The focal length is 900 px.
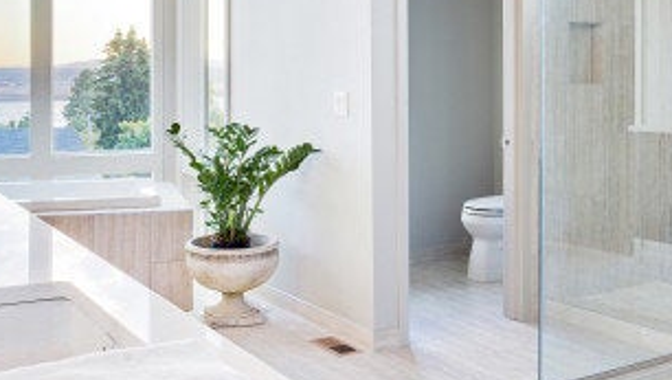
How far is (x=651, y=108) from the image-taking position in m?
3.16

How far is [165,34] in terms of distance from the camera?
594 cm

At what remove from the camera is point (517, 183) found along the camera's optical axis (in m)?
4.20

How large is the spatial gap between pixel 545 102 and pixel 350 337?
1.32 metres

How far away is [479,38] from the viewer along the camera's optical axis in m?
5.86

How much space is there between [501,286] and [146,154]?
2532 millimetres

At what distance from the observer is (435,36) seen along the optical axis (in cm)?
567

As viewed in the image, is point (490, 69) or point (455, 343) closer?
point (455, 343)

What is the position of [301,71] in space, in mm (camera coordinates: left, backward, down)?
(162, -4268, -565)

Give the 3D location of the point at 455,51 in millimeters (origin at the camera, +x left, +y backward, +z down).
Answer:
(-768, -5771, -891)

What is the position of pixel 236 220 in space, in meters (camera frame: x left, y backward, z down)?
(0.46, -4.20, 0.14)

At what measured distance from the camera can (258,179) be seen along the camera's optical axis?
13.6 ft

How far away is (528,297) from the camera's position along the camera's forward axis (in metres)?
4.25

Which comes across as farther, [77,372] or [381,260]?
[381,260]

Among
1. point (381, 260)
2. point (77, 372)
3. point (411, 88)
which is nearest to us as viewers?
point (77, 372)

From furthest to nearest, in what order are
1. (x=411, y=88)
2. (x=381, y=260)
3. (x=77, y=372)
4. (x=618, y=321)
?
1. (x=411, y=88)
2. (x=381, y=260)
3. (x=618, y=321)
4. (x=77, y=372)

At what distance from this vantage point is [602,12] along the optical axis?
3.32 meters

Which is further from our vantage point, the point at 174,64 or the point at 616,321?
the point at 174,64

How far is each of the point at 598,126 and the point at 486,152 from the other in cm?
265

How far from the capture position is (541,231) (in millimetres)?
3405

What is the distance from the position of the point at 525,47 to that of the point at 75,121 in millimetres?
3086

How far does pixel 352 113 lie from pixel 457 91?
2.07m

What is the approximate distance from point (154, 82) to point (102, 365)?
5.14 metres
